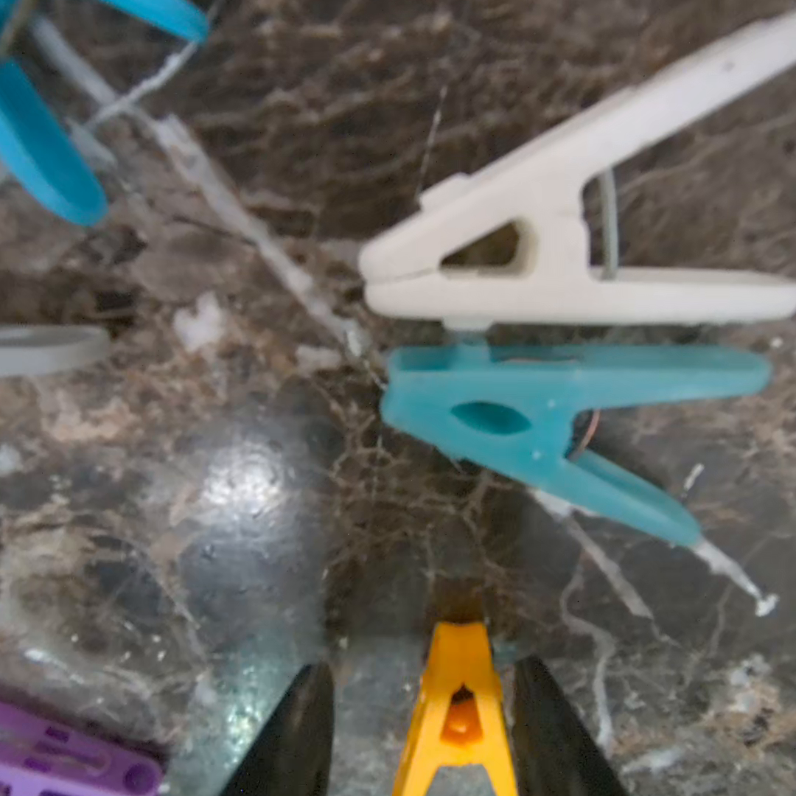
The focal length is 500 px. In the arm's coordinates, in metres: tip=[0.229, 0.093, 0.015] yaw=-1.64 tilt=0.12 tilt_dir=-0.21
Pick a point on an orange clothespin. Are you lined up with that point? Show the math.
Orange clothespin: pixel (455, 726)
Where the gripper would land: (422, 691)
Gap right in the image ~ 0.006 m
Gap up in the image ~ -0.006 m
Image right, in the arm's axes = (cos(yaw), sin(yaw)) = (cos(-1.64), sin(-1.64)) = (-0.069, -0.998)
Image up, in the arm's axes = (-sin(yaw), cos(yaw)) = (0.998, -0.069)
Move = gap right * image right + gap up * image up = 0.006 * (-0.069, -0.998) + (-0.006) * (0.998, -0.069) = (-0.006, -0.006) m
New position = tip + move = (0.229, 0.093) + (-0.006, -0.006) = (0.223, 0.087) m
Length of the move = sqrt((-0.006)**2 + (-0.006)**2) = 0.008 m
Lined up (within 0.02 m)? 0.008 < 0.02, so yes
